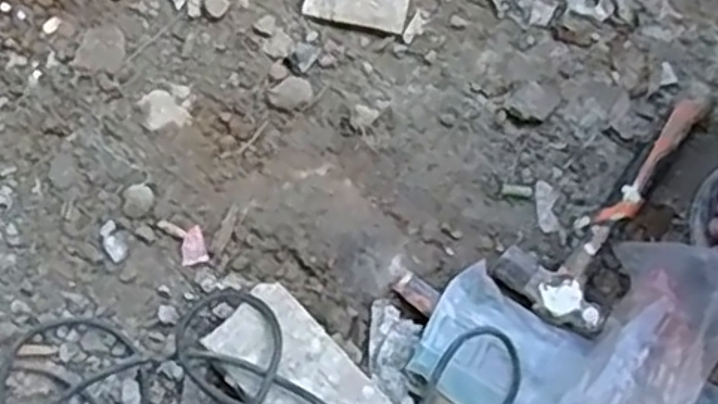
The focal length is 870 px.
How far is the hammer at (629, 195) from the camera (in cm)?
73.9
